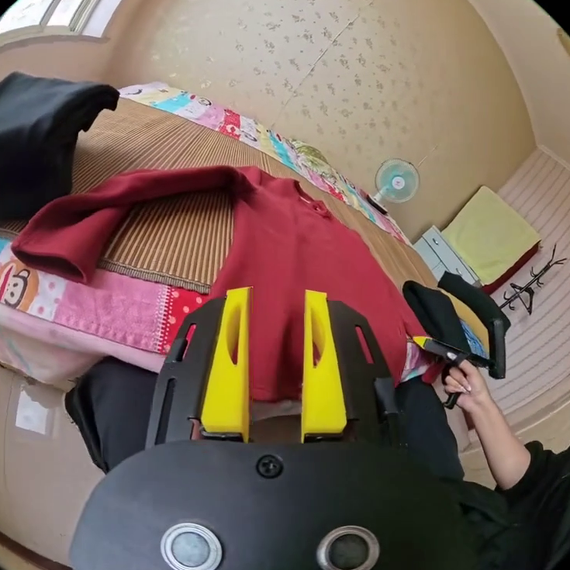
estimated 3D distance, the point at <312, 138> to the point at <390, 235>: 41.9 in
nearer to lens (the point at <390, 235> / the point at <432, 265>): The point at <390, 235>
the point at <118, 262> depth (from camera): 9.4 in
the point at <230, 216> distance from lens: 17.5 in
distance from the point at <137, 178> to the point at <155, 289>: 6.9 in
